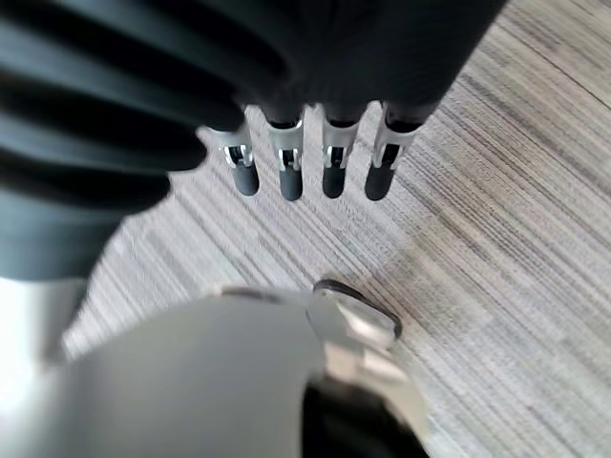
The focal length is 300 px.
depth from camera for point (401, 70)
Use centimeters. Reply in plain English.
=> In camera coordinates, point (401, 70) has a depth of 6.9 centimeters.
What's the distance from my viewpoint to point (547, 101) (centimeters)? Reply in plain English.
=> The estimated depth of point (547, 101) from the camera is 51.3 centimeters.
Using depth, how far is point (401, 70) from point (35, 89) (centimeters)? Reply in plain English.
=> Measured point to point, point (401, 70) and point (35, 89) are 9.4 centimeters apart.
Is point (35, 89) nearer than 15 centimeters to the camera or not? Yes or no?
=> yes
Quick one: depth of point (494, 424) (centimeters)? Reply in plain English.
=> Point (494, 424) is at a depth of 49.2 centimeters.
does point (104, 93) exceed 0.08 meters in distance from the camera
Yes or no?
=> no
